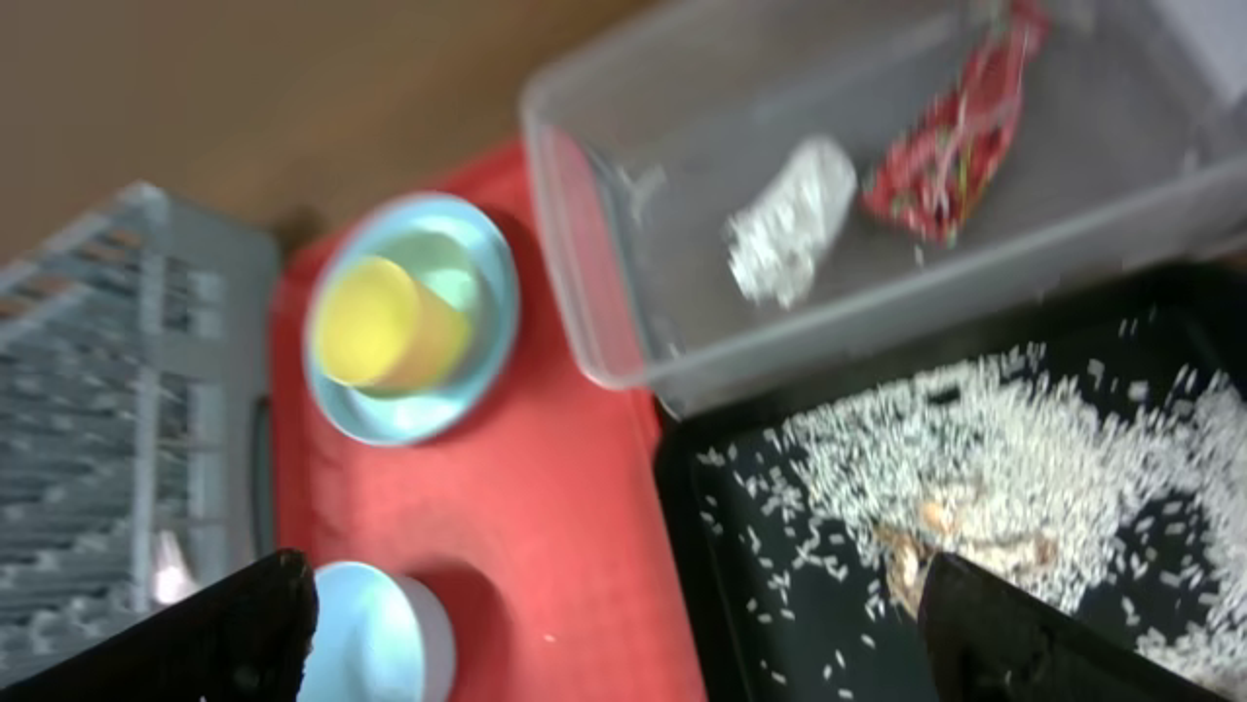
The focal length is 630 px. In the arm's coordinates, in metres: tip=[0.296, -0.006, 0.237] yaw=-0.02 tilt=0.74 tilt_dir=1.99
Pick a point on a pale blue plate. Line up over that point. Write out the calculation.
Pale blue plate: pixel (431, 233)
Spot straight below the gripper: (798, 523)
Error right in the picture ≈ -0.252 m
Error up in the picture ≈ 0.201 m
Picture right, in the arm's axes = (cos(yaw), sin(yaw)) = (cos(-0.02), sin(-0.02)) = (1.000, -0.020)
Picture up, in the arm's axes = (-sin(yaw), cos(yaw)) = (0.020, 1.000)
Move = error right × picture right + error up × picture up = -0.252 × (1.000, -0.020) + 0.201 × (0.020, 1.000) = (-0.248, 0.206) m
New position = tip + move = (0.296, -0.006) + (-0.248, 0.206) = (0.048, 0.200) m
Distance to move = √((-0.248)² + 0.206²) = 0.322 m
Lined up before the move (within 0.02 m)? 0.322 ≥ 0.02, so no
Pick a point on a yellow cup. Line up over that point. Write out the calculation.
Yellow cup: pixel (392, 338)
Spot straight below the gripper: (798, 523)
Error right in the picture ≈ -0.209 m
Error up in the picture ≈ 0.099 m
Picture right, in the arm's axes = (cos(yaw), sin(yaw)) = (cos(-0.02), sin(-0.02)) = (1.000, -0.020)
Picture up, in the arm's axes = (-sin(yaw), cos(yaw)) = (0.020, 1.000)
Move = error right × picture right + error up × picture up = -0.209 × (1.000, -0.020) + 0.099 × (0.020, 1.000) = (-0.207, 0.103) m
New position = tip + move = (0.296, -0.006) + (-0.207, 0.103) = (0.089, 0.097) m
Distance to move = √((-0.207)² + 0.103²) = 0.231 m
Lined up before the move (within 0.02 m)? 0.231 ≥ 0.02, so no
